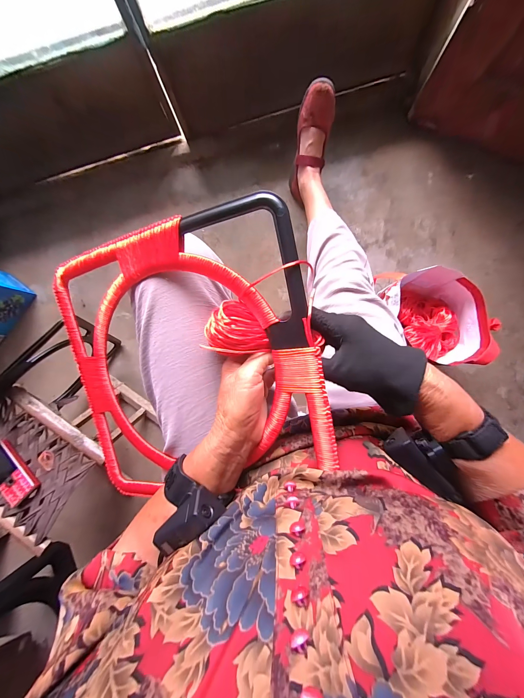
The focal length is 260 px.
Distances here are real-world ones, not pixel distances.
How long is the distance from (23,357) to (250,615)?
1.931 ft

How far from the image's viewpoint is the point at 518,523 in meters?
0.23

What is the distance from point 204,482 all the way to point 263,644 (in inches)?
4.96

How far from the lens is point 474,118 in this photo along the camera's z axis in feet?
2.31

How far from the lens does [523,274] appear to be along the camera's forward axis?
0.73m

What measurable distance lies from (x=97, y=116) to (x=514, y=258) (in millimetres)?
1238

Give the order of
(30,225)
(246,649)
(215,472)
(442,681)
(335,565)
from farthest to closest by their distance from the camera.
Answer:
(30,225) → (215,472) → (335,565) → (246,649) → (442,681)

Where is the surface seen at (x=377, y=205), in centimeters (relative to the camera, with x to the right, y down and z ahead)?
(35.1, -43.6, 78.5)

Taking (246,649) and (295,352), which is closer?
(246,649)

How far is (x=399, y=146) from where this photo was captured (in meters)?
0.78

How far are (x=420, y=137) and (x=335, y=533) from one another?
1.04 m

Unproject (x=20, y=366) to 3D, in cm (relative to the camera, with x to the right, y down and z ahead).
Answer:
(-47.6, 3.5, 51.0)

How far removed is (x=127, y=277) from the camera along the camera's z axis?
0.997 ft

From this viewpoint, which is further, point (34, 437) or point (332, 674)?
point (34, 437)

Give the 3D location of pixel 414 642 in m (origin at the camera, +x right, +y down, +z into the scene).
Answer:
(0.082, 0.157, 0.139)

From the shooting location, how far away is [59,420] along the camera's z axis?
0.52 m

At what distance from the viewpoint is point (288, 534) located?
20.3 cm

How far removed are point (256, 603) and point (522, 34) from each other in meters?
1.04

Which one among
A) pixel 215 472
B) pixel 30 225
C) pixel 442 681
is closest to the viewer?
pixel 442 681

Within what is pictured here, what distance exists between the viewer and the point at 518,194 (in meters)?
0.74

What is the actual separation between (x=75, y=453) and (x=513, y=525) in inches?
25.82

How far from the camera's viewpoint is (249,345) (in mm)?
270
